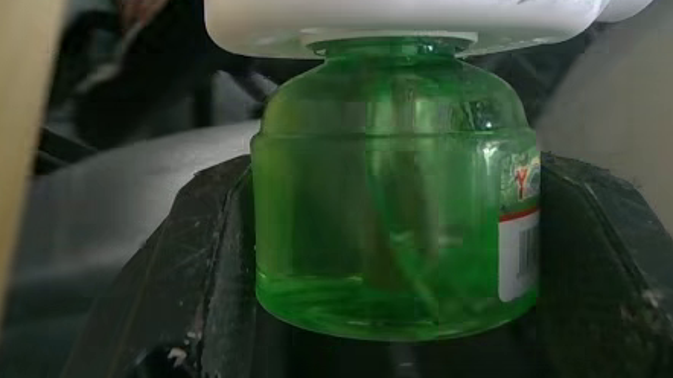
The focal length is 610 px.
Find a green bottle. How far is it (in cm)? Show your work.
Pixel: (385, 212)
Endpoints: (395, 35), (395, 340)
Apparent span = 340 - 35 = 305 px
Actual span ~ 3.8 cm
Distance = focal length * actual span / apparent span = 610 * 3.8 / 305 = 7.6 cm
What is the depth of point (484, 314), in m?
0.08
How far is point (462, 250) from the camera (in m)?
0.08
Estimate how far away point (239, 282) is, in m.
0.08
